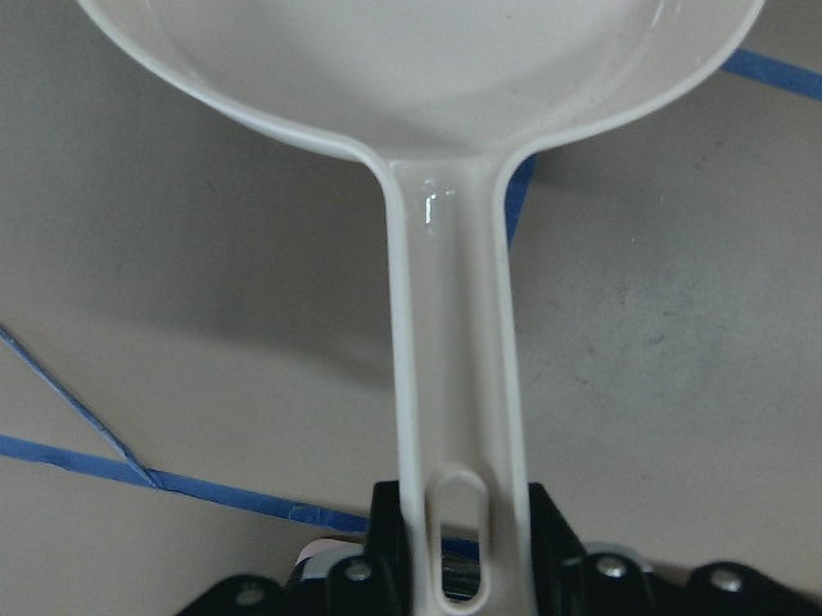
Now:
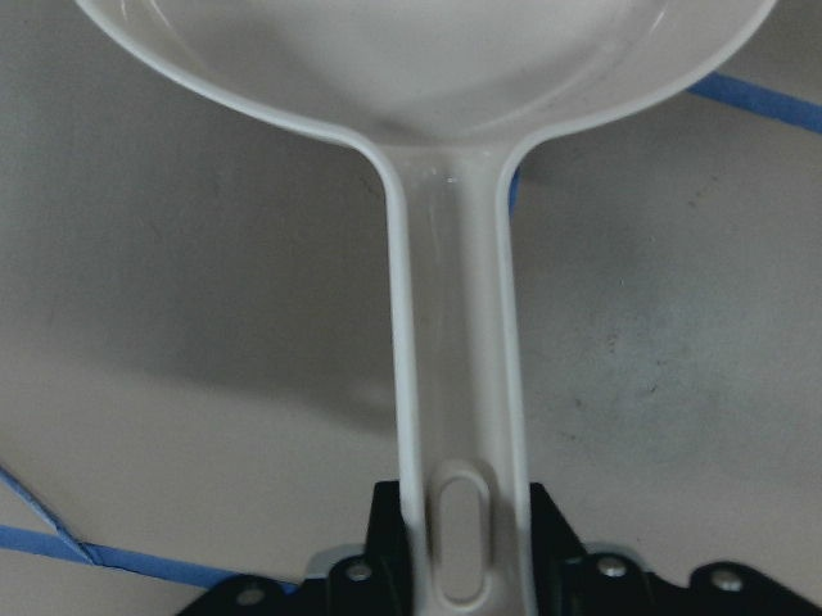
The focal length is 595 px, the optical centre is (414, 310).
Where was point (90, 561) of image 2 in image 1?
[153, 485]
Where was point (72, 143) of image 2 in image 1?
[139, 110]
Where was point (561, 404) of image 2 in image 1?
[575, 351]
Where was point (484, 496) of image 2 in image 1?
moved
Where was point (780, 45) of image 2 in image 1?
[783, 18]
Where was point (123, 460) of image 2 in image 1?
[182, 395]
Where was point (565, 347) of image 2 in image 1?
[579, 298]
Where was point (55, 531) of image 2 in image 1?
[124, 458]
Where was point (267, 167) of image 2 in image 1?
hidden
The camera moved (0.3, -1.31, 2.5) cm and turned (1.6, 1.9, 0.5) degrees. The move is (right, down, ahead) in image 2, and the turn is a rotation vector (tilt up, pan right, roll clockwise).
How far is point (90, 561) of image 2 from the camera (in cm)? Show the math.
Match in image 1: (153, 485)
Lens distortion: small
With the camera's turn undone = (153, 485) rotated by (-1.6, -1.9, -0.5) degrees = (128, 508)
Parallax in y = 508 - 561 = -53 px
Pixels from centre = 508 - 310 = 198 px
Depth = (focal length * move down - pixels from centre * move ahead) / parallax = (595 * (-1.31) - 198 * 2.5) / (-53) = (-779.45 - 495) / (-53) = -1274.45 / (-53) = 24.0 cm
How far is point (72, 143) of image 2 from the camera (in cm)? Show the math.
Match in image 1: (139, 110)
Lens distortion: small
With the camera's turn undone = (139, 110) rotated by (-1.6, -1.9, -0.5) degrees = (116, 128)
Parallax in x = 116 - 72 = 44 px
Pixels from centre = 116 - 414 = -298 px
Depth = (focal length * move right - pixels from centre * move ahead) / parallax = (595 * 0.3 - (-298) * 2.5) / 44 = (178.5 - (-745)) / 44 = 923.5 / 44 = 21.0 cm
